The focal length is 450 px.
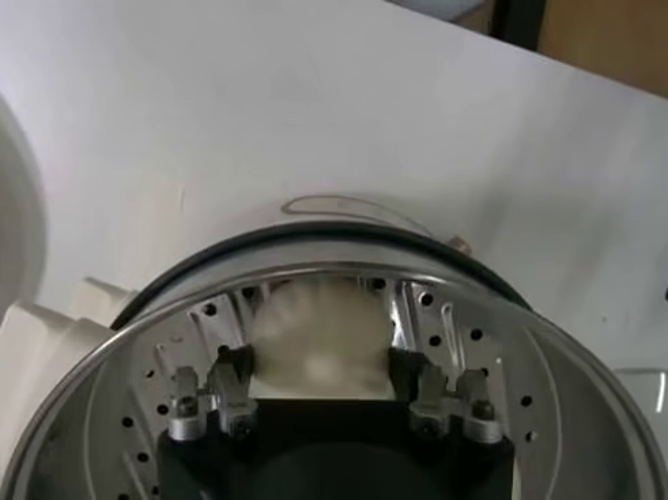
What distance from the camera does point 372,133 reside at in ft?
1.203

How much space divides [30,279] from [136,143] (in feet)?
0.489

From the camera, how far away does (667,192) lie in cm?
41.3

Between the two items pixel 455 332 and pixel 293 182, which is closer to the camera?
pixel 455 332

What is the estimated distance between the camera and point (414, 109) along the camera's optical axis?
36.6 centimetres

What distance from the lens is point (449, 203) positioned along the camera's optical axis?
0.390 m

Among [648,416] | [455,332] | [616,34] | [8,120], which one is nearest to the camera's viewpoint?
[455,332]

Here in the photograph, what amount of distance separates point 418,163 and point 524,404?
0.198 meters

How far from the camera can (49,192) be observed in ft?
1.129

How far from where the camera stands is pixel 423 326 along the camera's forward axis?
9.85 inches

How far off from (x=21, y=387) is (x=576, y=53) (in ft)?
3.849

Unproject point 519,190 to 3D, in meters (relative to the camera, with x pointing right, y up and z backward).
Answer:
(0.156, 0.050, -0.395)

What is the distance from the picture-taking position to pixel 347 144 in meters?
0.366

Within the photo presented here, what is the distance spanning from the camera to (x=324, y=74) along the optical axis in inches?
13.78

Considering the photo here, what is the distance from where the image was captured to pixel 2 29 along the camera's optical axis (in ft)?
1.021

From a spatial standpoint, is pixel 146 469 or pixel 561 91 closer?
pixel 146 469

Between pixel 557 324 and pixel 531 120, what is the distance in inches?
7.36

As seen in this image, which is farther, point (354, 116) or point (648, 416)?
point (648, 416)

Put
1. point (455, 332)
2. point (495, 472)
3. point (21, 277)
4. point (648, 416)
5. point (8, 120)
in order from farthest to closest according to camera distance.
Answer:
point (648, 416) → point (21, 277) → point (8, 120) → point (455, 332) → point (495, 472)

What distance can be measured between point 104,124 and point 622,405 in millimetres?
367

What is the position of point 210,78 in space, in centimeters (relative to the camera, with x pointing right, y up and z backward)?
(-9.5, 13.2, -33.9)

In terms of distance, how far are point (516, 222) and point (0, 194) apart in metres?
0.428

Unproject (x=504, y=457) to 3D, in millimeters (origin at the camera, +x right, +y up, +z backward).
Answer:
(54, -66, -147)
